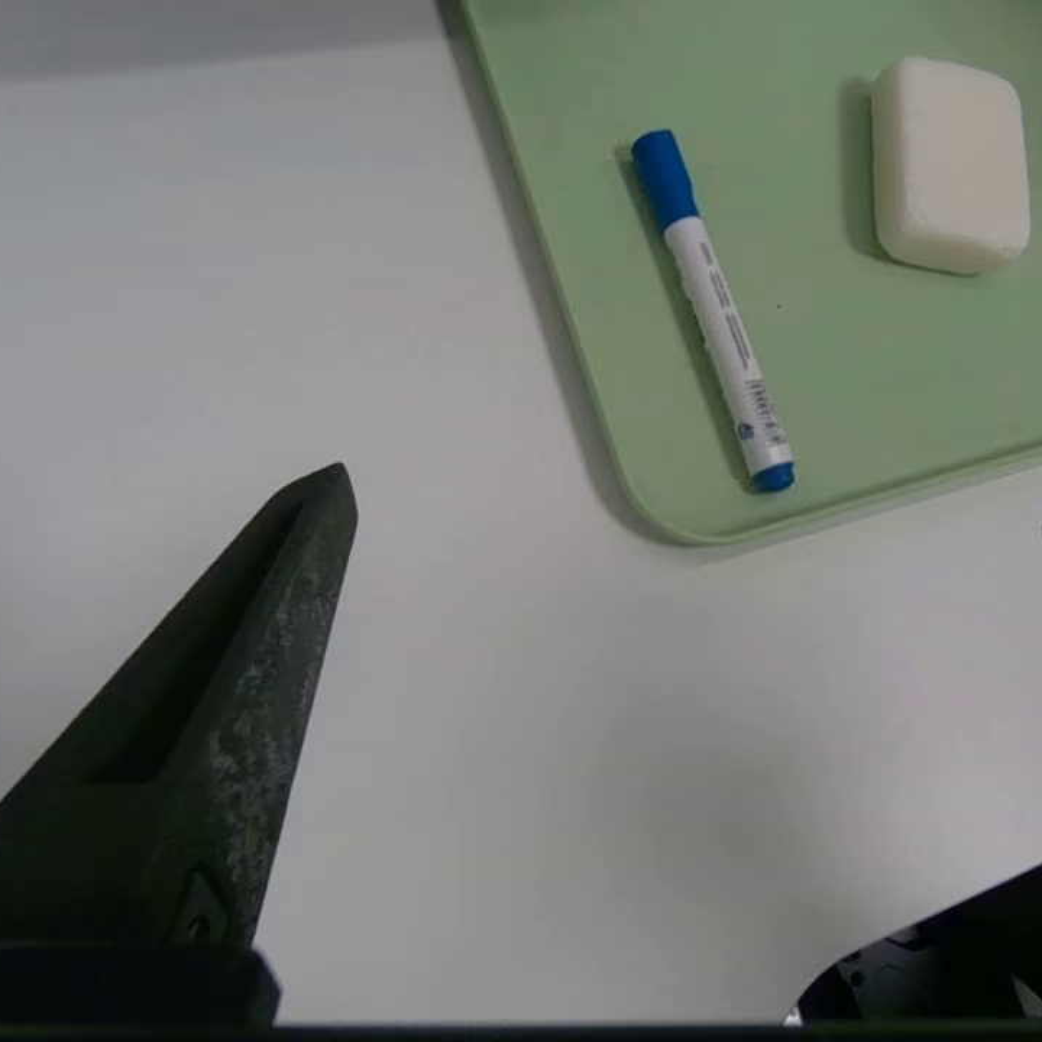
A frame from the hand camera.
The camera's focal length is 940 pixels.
Do you know how wide the white soap bar is? 6.3 centimeters
How long is the white soap bar please? 8.8 centimeters
Taking depth into account, what's the distance between the white soap bar at pixel (951, 204) and the blue-capped white marker at pixel (656, 149)? 11.8 centimeters
